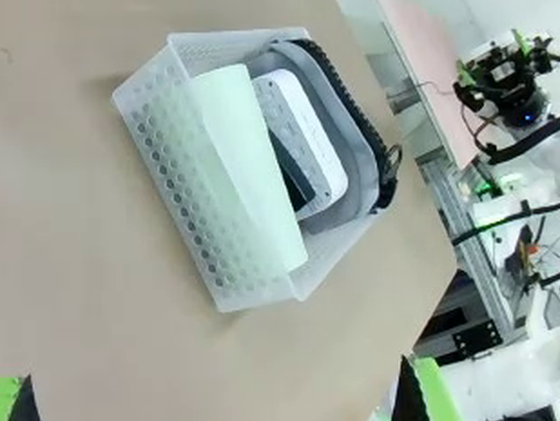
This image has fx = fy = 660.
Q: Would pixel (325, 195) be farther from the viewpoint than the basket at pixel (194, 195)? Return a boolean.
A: True
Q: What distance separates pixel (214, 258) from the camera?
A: Pixel (214, 258) sits about 49.1 centimeters away.
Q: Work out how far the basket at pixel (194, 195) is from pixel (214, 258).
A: The distance is about 5.0 centimeters.
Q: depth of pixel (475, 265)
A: The camera is 225.3 centimeters from pixel (475, 265).
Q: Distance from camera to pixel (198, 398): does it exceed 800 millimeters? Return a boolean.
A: False
